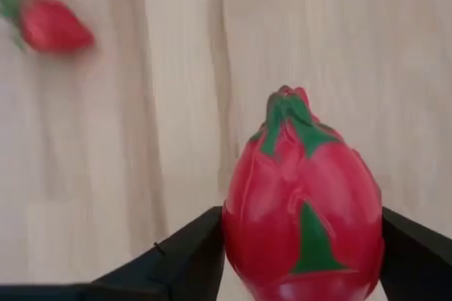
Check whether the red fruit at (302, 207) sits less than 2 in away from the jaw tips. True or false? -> True.
